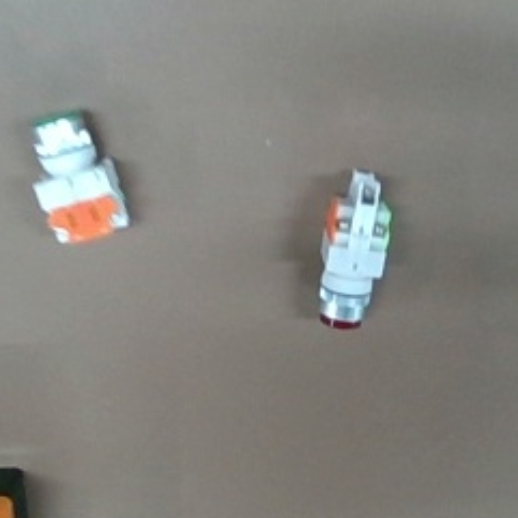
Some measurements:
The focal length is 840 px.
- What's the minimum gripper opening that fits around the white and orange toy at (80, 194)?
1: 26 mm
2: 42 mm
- 2
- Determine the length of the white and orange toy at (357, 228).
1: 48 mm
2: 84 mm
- 2
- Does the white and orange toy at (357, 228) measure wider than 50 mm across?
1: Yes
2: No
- 2
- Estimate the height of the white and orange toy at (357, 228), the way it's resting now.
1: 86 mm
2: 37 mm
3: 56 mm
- 2
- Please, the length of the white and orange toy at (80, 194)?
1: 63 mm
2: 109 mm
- 1
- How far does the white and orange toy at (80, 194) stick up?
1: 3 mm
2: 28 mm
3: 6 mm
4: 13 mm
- 2
